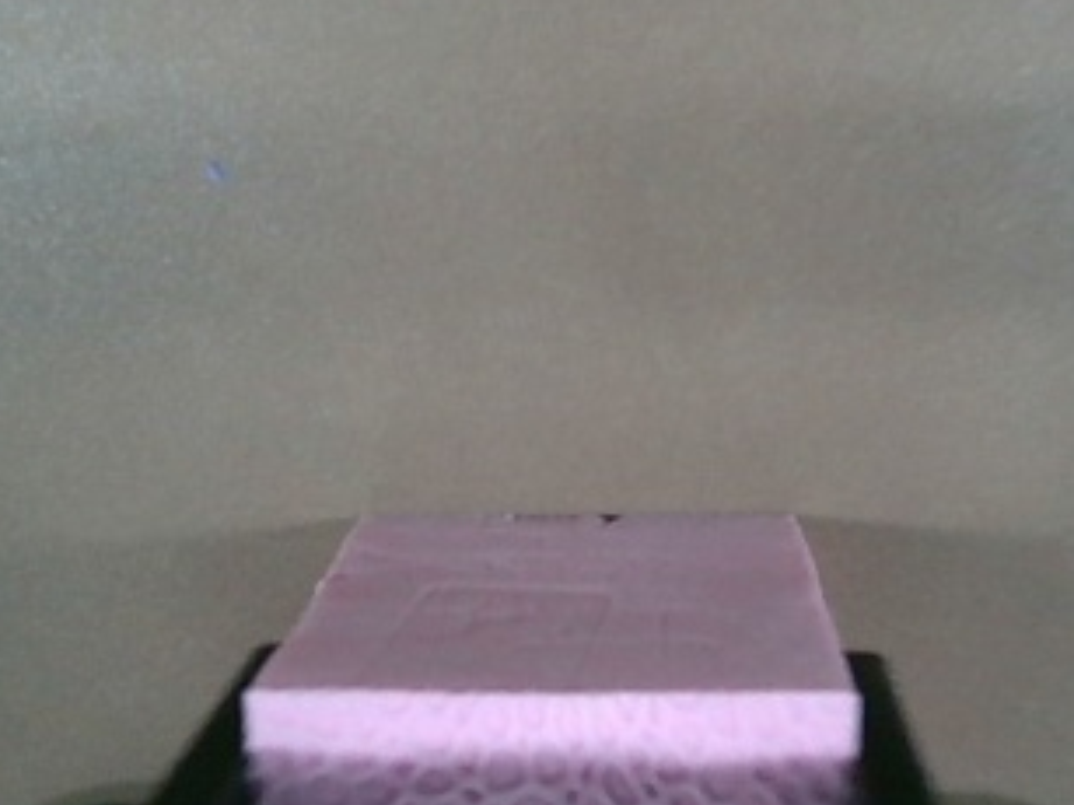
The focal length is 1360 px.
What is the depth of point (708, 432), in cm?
18.5
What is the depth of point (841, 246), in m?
0.184
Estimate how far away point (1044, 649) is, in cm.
18.8
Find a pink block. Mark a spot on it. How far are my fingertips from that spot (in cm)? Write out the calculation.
Where the fingertips would meet: pixel (566, 762), depth ≈ 16.4 cm
Pink block: pixel (561, 799), depth ≈ 12.7 cm
Ahead = object depth - fingertip depth = 12.7 - 16.4 = -3.7 cm
Right of the fingertips ≈ 0.2 cm
Down from the fingertips ≈ -1.0 cm
Straight-line distance = √(ahead² + right² + down²) = √((-3.7)² + 0.2² + (-1.0)²) = 3.8 cm
